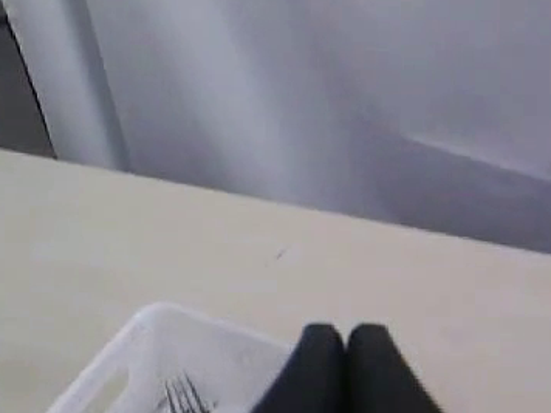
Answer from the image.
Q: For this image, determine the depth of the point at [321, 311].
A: 67.3 cm
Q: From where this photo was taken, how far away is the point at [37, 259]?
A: 77.5 cm
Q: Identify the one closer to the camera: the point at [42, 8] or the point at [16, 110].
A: the point at [42, 8]
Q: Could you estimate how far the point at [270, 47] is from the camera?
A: 100.3 cm
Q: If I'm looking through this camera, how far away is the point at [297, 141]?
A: 108.3 cm
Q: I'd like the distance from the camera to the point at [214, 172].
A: 110.4 cm
